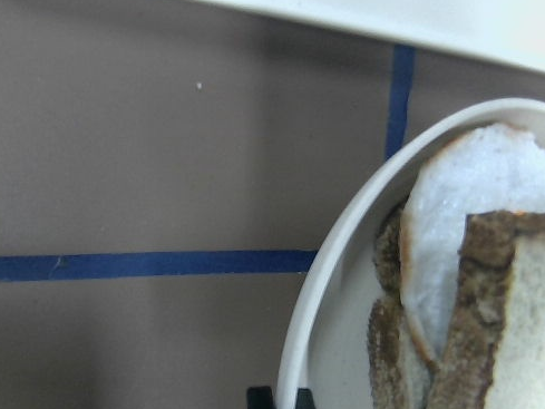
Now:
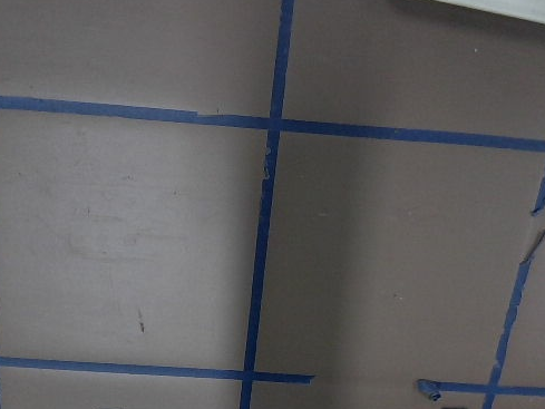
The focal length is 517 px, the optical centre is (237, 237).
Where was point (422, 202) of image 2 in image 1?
[147, 395]
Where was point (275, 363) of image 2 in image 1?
out of view
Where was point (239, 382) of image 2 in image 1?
out of view
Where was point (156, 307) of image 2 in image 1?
out of view
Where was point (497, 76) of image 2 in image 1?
[253, 137]
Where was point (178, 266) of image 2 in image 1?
out of view
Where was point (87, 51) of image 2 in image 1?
out of view
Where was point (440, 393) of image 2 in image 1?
out of view
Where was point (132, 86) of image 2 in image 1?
out of view
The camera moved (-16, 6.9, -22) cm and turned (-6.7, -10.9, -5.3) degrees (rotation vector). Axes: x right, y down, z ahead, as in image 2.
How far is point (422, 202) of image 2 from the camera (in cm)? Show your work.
Same point in image 1: (147, 395)
Lens distortion: small
Without the rotation = (147, 395) rotated by (6.7, 10.9, 5.3) degrees = (236, 325)
Shift in x = 236 - 422 = -186 px
Pixels from centre = 236 - 237 = -1 px
Depth = (focal length · move right - pixels from centre · move ahead) / shift = (517 · (-16) - (-1) · (-22)) / (-186) = (-8272 - 22) / (-186) = -8294 / (-186) = 44.6 cm
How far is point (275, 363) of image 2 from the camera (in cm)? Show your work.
Same point in image 1: out of view, so can't triangulate
Depth ≈ 49.2 cm
